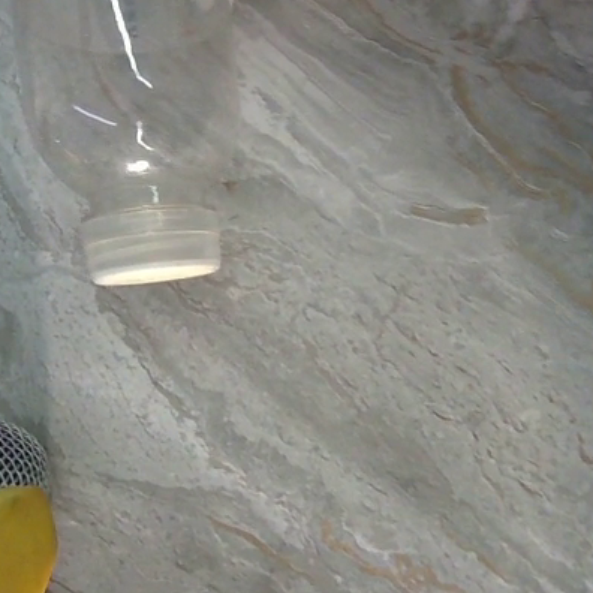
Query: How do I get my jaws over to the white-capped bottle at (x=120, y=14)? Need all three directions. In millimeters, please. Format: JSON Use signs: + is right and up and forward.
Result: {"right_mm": -58, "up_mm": 73, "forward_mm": 107}
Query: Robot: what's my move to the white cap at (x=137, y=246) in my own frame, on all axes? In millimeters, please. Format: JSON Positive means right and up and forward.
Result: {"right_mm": -55, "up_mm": 13, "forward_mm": 84}
